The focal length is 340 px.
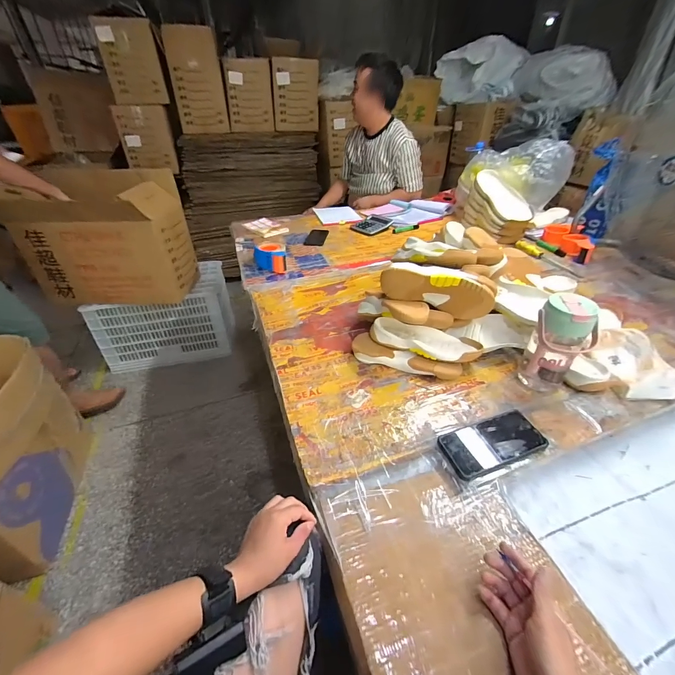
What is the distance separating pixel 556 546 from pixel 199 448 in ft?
4.298

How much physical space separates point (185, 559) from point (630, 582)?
3.778 feet

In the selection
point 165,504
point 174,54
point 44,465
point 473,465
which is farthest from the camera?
point 174,54

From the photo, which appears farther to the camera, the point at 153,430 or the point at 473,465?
the point at 153,430

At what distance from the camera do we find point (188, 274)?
169.4 centimetres

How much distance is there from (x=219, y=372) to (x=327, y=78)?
2.073 meters

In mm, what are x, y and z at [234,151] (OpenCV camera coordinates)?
(-711, -1289, 2322)

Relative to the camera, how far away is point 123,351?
5.826 feet

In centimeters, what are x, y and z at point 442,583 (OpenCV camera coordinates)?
(13.0, 30.6, 41.6)

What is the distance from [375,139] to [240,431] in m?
1.569

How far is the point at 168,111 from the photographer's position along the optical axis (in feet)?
7.007

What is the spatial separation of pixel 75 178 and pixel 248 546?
1799 millimetres

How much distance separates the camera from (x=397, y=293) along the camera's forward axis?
0.705 metres

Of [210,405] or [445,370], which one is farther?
[210,405]

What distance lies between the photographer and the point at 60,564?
1057 mm

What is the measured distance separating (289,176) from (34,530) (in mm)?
2436

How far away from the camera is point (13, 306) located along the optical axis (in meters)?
1.321

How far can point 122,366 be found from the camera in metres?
1.816

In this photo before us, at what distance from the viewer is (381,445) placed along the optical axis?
0.569 meters

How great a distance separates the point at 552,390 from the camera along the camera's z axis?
2.232ft

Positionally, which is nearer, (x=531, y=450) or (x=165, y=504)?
(x=531, y=450)

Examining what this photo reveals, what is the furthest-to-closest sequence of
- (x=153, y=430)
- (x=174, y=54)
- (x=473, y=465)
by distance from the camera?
(x=174, y=54), (x=153, y=430), (x=473, y=465)

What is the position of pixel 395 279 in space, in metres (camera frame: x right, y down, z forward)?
(0.121, -0.121, 0.693)
